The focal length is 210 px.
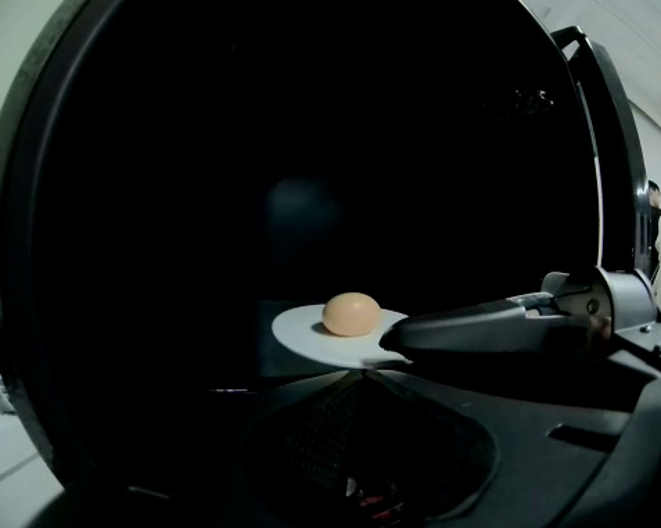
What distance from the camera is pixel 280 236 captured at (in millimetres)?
334

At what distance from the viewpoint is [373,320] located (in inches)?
7.23

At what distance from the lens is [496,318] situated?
76mm

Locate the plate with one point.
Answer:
(301, 329)

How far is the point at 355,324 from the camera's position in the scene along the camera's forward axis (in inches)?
6.93

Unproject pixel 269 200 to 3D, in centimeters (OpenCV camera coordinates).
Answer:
(-9.7, -10.0, 32.6)

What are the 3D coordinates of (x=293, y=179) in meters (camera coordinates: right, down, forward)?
(-0.062, -0.135, 0.327)

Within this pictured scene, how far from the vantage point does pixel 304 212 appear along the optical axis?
336 mm

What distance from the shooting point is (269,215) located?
0.329m

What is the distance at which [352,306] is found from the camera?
0.588 ft

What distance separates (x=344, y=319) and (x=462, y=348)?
4.27 inches

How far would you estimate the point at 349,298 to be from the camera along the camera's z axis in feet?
0.608
